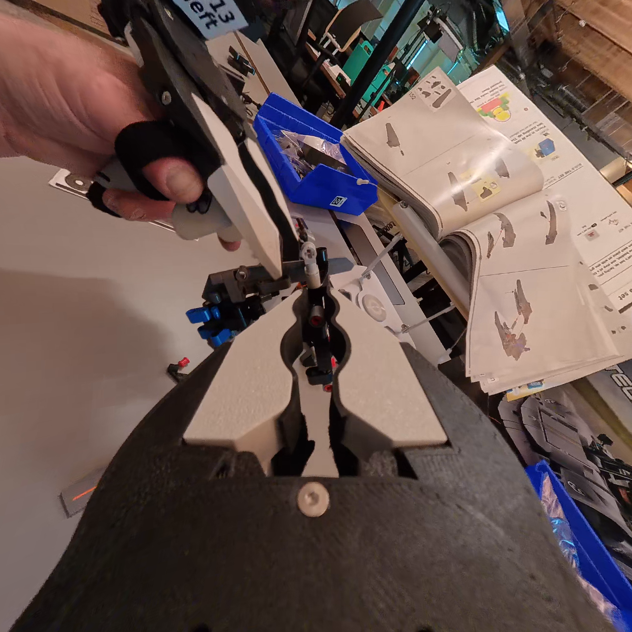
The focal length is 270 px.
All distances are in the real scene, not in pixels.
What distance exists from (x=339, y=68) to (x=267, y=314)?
3.240 meters

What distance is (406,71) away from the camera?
410.9 cm

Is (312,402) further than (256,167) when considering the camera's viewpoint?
Yes

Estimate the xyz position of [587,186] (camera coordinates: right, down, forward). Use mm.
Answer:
(416, -199, 407)

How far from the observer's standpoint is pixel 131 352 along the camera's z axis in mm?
245

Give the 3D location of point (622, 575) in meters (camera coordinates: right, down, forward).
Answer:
(0.416, 0.351, 0.359)

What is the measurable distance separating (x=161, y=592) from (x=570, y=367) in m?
0.489

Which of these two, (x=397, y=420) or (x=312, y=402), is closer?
(x=397, y=420)

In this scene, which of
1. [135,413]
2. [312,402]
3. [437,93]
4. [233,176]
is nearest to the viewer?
[233,176]

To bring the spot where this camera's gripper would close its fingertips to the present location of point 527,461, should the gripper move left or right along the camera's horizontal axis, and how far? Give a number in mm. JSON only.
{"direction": "right", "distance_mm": 345}

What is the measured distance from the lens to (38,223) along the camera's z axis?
255 mm

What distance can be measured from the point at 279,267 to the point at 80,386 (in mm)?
194

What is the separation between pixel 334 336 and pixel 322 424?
25.4 centimetres

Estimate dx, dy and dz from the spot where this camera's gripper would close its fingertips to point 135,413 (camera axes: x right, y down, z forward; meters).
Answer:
(-0.153, 0.097, 0.071)

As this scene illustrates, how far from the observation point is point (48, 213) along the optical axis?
26.5cm

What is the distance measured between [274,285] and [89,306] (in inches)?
7.81

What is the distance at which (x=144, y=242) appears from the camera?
0.312 metres

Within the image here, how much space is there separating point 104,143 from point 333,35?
334.8 centimetres

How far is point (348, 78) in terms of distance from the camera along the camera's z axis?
2.416 metres

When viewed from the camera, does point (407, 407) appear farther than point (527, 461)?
No

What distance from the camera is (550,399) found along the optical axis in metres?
0.412

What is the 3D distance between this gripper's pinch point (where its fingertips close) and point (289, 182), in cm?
46.6

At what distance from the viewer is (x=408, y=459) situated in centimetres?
6.0

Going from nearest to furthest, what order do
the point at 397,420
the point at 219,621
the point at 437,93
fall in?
1. the point at 219,621
2. the point at 397,420
3. the point at 437,93

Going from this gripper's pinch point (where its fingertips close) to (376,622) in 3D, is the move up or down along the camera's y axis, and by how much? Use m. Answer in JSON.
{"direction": "down", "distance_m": 0.058}

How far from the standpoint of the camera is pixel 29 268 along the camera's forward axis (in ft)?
0.761

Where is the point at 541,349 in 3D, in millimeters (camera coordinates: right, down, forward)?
(308, 45, 363)
